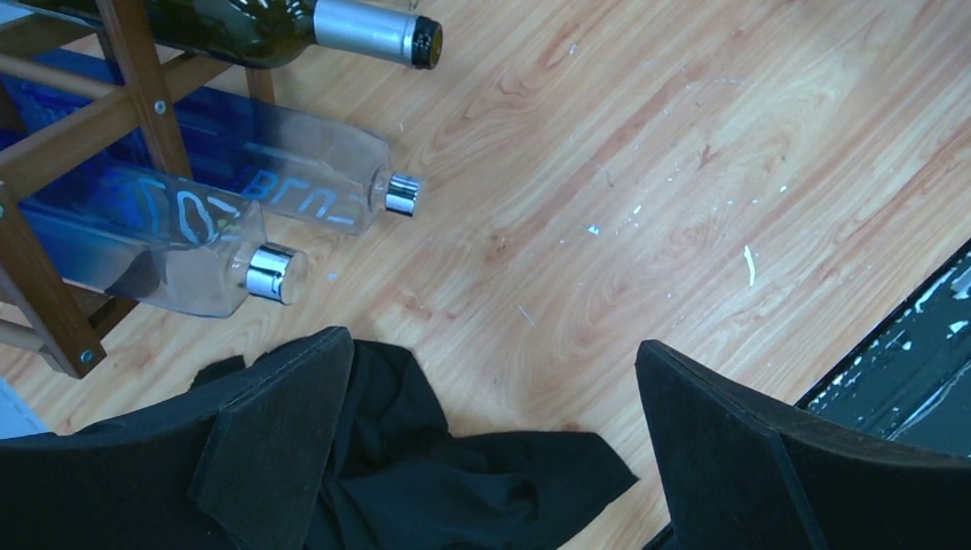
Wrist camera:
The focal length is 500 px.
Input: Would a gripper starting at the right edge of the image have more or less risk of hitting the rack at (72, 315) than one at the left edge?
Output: less
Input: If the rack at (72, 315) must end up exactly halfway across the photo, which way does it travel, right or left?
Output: right
